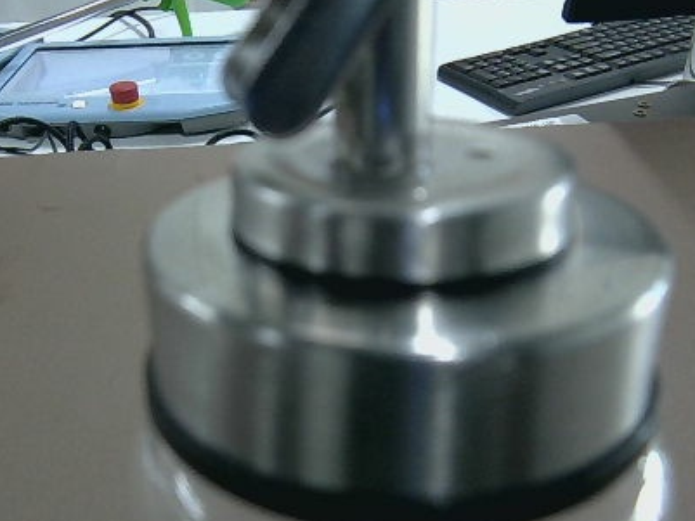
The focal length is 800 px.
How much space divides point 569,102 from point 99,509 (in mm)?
705

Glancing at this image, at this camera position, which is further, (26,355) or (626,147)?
(626,147)

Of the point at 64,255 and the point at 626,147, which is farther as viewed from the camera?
the point at 626,147

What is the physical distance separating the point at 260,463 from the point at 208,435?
0.022 meters

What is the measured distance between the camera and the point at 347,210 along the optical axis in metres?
0.256

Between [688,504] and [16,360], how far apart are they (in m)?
0.295

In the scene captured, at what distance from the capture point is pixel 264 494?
0.814 feet

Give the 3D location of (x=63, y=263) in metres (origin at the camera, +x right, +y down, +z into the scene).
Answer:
(-0.158, 0.002, 0.439)

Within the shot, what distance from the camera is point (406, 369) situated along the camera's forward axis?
0.776 ft

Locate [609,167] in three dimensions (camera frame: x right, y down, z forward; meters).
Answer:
(0.169, -0.060, 0.533)

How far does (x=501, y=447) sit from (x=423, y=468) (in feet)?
0.101

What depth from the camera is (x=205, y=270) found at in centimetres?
28.3

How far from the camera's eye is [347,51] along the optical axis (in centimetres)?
20.3

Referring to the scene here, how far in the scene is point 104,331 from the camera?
1.275 ft

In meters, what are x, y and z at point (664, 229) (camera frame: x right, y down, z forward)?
(0.180, -0.017, 0.469)

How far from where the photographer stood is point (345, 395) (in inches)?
9.30

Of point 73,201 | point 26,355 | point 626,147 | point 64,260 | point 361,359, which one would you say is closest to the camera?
point 361,359

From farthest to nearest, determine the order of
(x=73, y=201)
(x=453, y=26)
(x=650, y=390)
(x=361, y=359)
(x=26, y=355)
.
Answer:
1. (x=453, y=26)
2. (x=73, y=201)
3. (x=26, y=355)
4. (x=650, y=390)
5. (x=361, y=359)

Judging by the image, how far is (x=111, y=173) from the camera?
1.738 ft

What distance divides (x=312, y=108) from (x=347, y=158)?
7.3cm

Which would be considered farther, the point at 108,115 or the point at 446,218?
the point at 108,115

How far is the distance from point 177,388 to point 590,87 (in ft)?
2.363

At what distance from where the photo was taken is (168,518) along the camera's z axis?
28.7 cm
